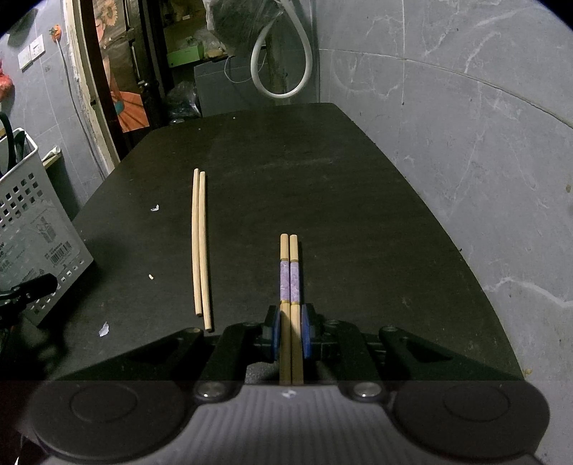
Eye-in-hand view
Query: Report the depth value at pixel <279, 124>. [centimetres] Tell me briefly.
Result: From the lens, pixel <279, 124> is about 46.7 centimetres away.
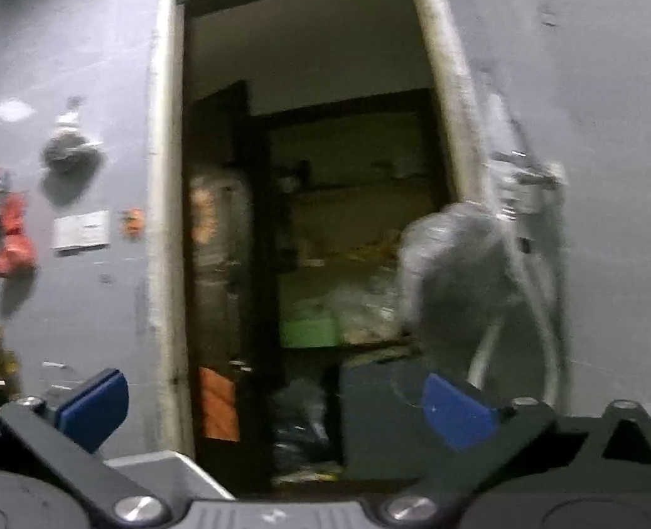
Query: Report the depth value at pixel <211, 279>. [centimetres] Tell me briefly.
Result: From the lens, pixel <211, 279> is about 186.4 centimetres away.
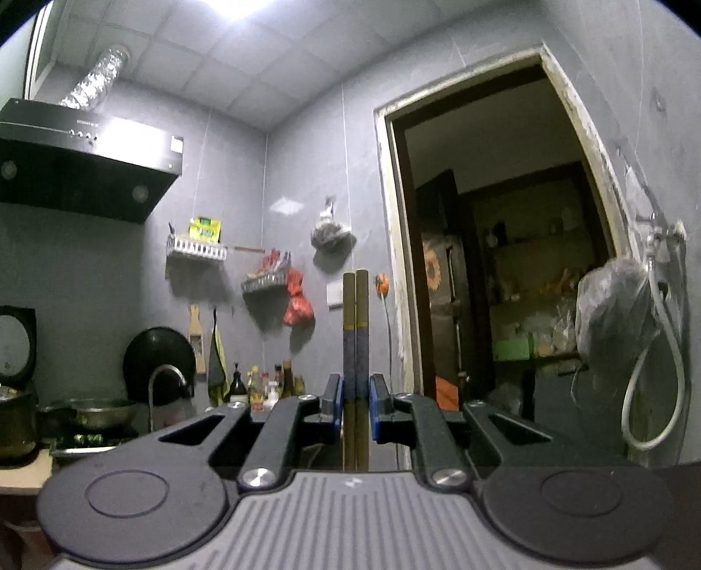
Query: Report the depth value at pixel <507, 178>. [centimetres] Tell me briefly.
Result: From the lens, pixel <507, 178> is about 195.5 centimetres away.
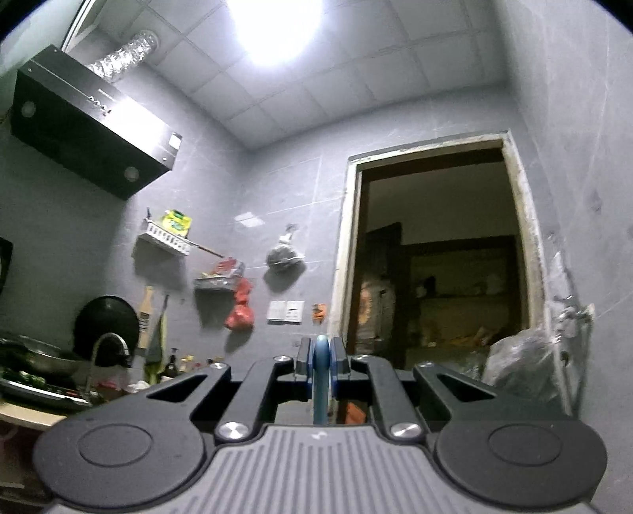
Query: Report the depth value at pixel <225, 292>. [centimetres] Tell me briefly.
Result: From the lens, pixel <225, 292> is about 144.5 centimetres away.
